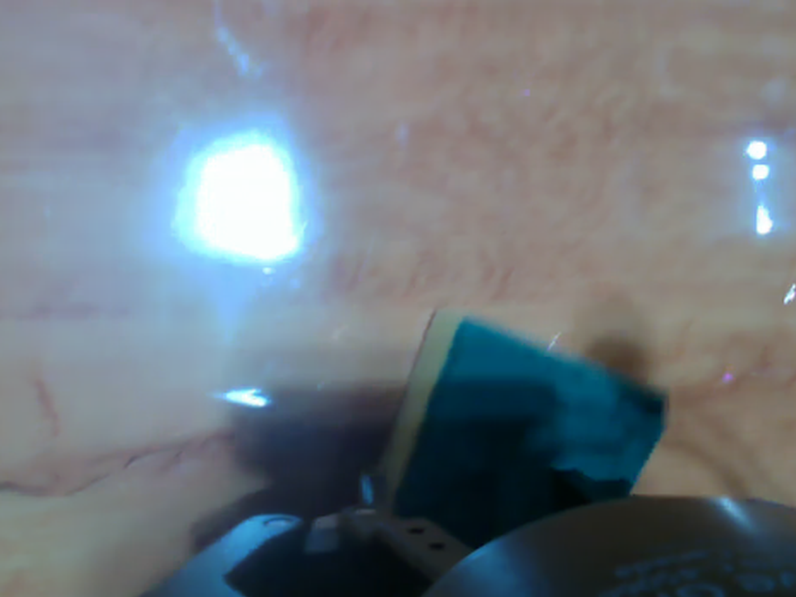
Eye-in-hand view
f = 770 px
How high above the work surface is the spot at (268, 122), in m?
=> Its height is 0.000 m.
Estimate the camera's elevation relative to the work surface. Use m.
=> The camera is at 0.250 m.
